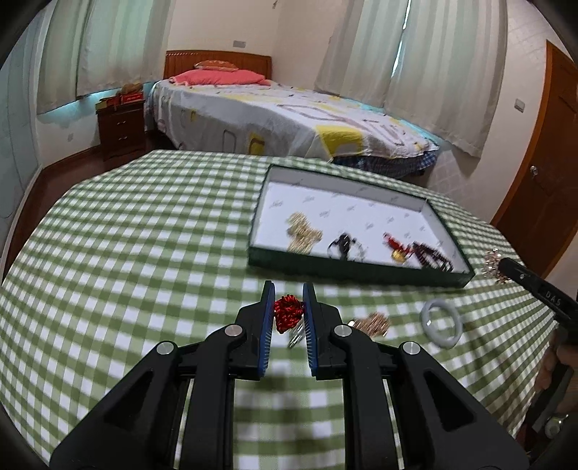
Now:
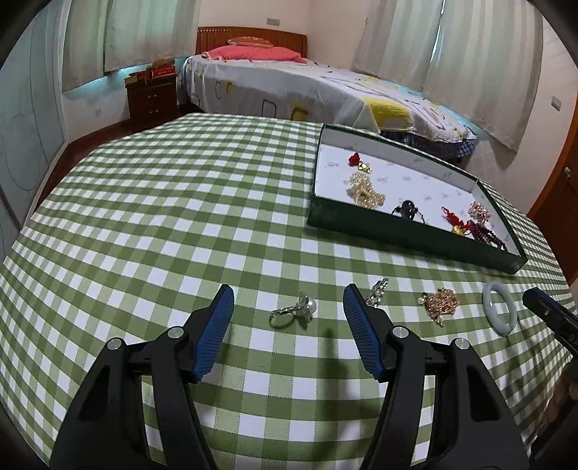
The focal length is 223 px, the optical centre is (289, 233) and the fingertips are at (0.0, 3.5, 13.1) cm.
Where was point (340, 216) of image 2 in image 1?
[273, 259]
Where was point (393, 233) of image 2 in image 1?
[324, 269]
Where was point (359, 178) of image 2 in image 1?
[297, 218]
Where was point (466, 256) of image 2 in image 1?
[403, 280]
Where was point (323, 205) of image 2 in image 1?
[260, 251]
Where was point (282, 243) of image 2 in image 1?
[227, 284]
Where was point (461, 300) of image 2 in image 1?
[394, 322]
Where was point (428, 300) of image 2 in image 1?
[356, 325]
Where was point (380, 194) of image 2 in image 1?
[318, 230]
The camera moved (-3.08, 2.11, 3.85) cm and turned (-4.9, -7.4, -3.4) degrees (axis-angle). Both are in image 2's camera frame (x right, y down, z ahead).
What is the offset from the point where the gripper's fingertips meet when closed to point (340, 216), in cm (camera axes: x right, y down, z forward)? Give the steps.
In image 1: (273, 259)
Lens distortion: small
Without the rotation = (273, 259) rotated by (4.9, 7.4, 3.4) degrees = (301, 240)
Disparity in x = 301 - 340 = -39 px
Pixels from centre = 301 - 289 = 12 px
Depth = (focal length * move right - pixels from centre * move ahead) / disparity = (223 * (-3.08) - 12 * 3.85) / (-39) = (-686.84 - 46.2) / (-39) = -733.04 / (-39) = 18.8 cm
Right of the camera = (x - centre x) * depth / focal length = (340 - 289) * 18.8 / 223 = 4.3 cm
Down from the camera = (y - centre y) * depth / focal length = (216 - 233) * 18.8 / 223 = -1.4 cm
From the fingertips = (right, down, depth) - fingertips = (4.3, -1.4, 18.8) - (0.0, 3.5, 13.1) = (4.3, -4.9, 5.7) cm
Between the fingers? no
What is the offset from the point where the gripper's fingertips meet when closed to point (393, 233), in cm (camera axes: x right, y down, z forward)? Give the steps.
In image 1: (324, 269)
Lens distortion: too large to triangulate
Depth: about 19.1 cm
Right of the camera: about 9.6 cm
Down from the camera: about 0.1 cm
From the fingertips = (right, down, depth) - fingertips = (9.6, 0.1, 19.1) - (0.0, 3.5, 13.1) = (9.6, -3.4, 6.0) cm
Between the fingers? no
